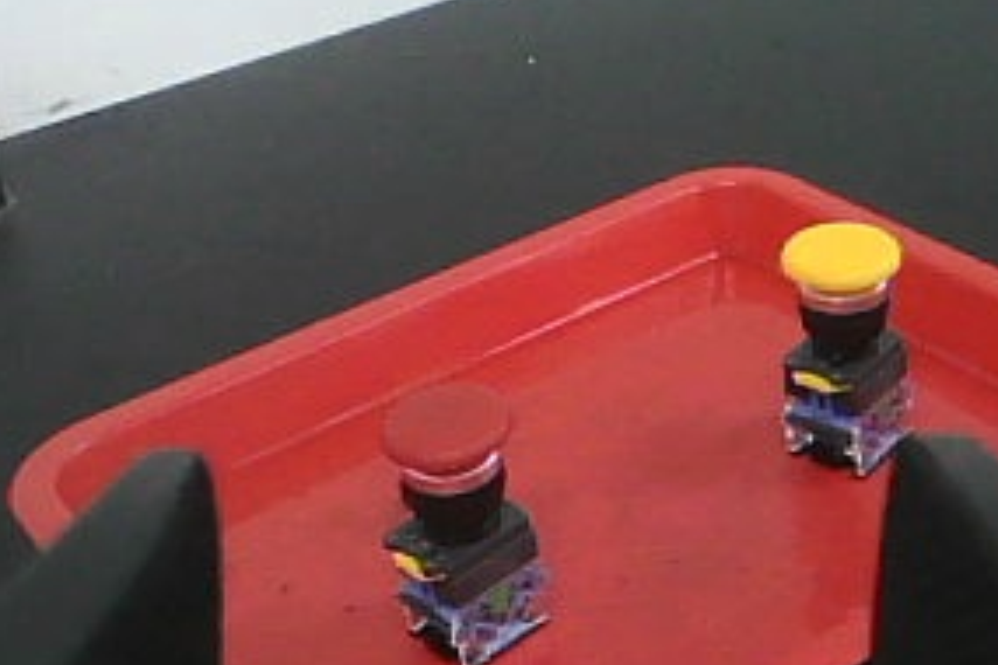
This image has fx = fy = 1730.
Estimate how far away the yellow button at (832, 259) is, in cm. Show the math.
Real span ~ 3.7 cm
Endpoints: (782, 259), (901, 259)
Span in the image = 901 - 782 = 119 px
Distance = focal length * real span / span in the image = 1730 * 3.7 / 119 = 53.8 cm
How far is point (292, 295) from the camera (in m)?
0.732
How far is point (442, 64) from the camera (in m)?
0.961
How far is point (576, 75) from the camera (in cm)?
92.4
